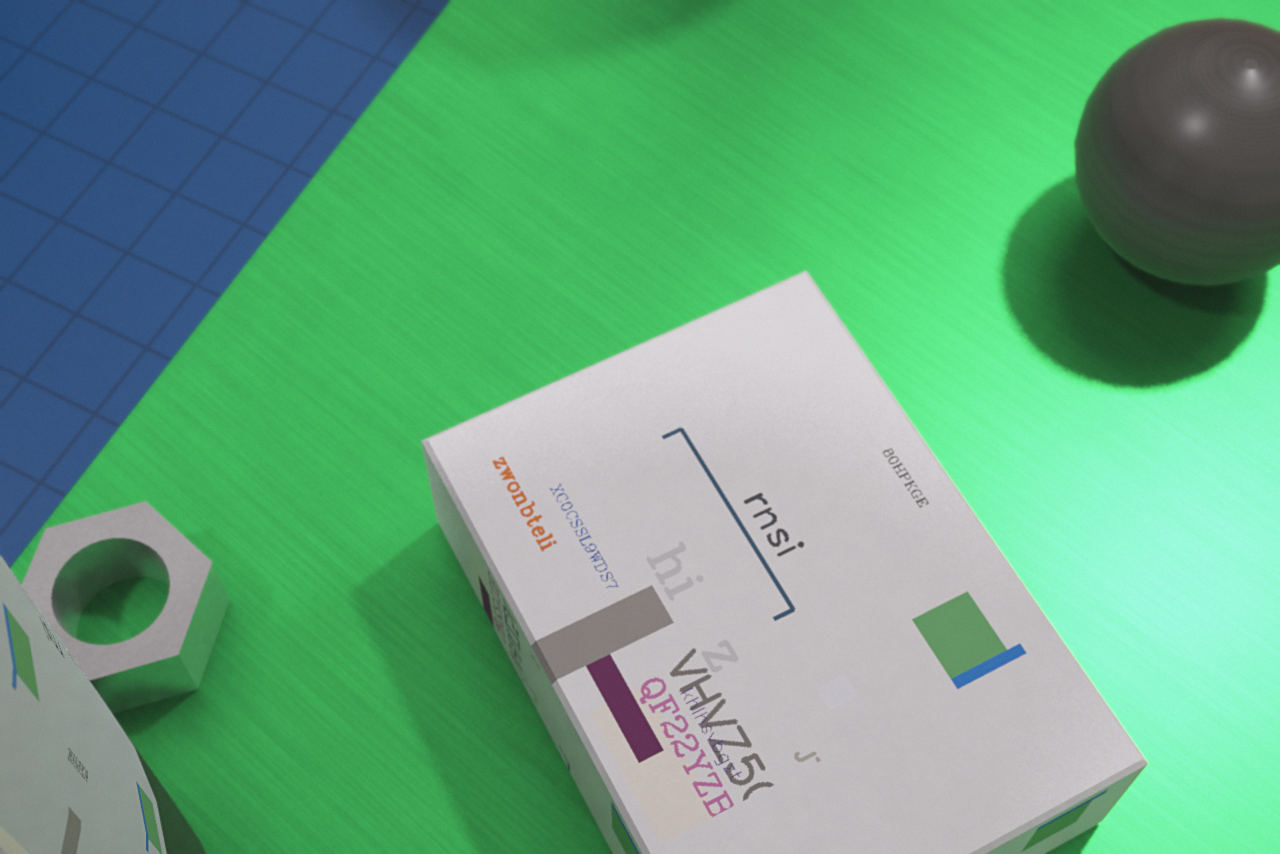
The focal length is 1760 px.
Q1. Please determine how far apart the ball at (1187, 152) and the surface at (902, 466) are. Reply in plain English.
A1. I get 68 mm.

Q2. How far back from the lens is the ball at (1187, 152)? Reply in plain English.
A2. The depth is 267 mm.

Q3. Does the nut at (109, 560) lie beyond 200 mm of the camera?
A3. Yes

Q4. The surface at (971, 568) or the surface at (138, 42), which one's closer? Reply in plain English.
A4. The surface at (971, 568), it seems.

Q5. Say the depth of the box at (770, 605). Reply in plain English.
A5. That's 239 mm.

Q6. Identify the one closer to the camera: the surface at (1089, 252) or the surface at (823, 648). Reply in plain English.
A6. That's the surface at (823, 648).

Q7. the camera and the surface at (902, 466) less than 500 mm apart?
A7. Yes

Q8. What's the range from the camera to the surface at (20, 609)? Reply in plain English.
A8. 165 mm or so.

